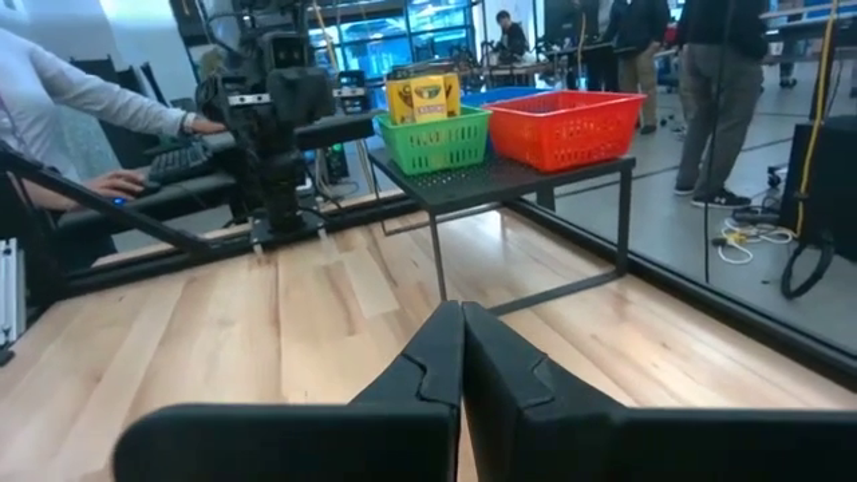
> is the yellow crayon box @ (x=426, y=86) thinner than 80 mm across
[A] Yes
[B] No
[A]
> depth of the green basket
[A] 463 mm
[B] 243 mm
[A]
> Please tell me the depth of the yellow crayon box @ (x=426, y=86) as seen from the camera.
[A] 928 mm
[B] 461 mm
[B]
